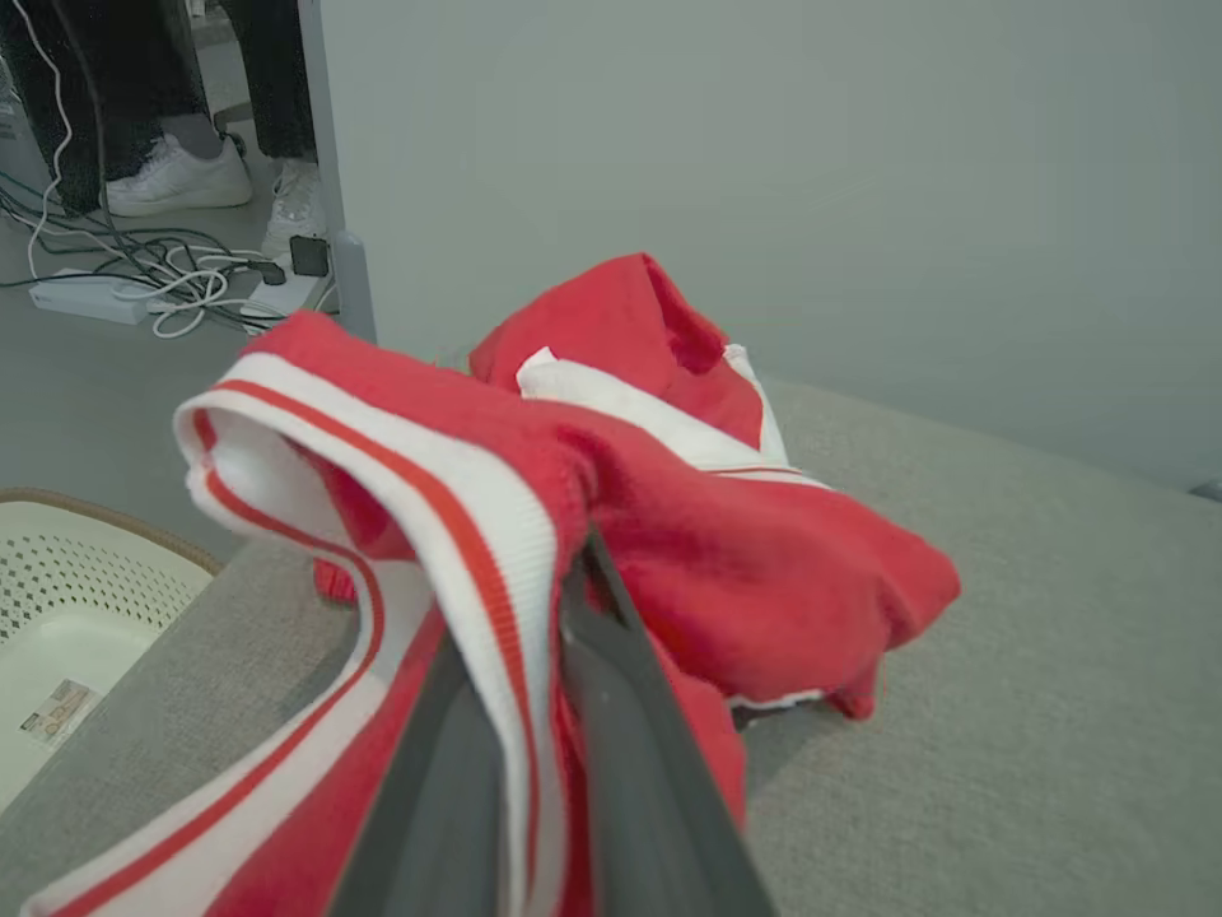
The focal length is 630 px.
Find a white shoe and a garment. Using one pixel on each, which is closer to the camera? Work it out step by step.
White shoe: at (181, 182), depth ≈ 123.2 cm
Garment: at (435, 533), depth ≈ 8.2 cm
Comparison: 8.2 < 123.2
Answer: garment
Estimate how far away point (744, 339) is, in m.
0.64
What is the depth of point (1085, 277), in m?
0.50
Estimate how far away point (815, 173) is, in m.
0.52
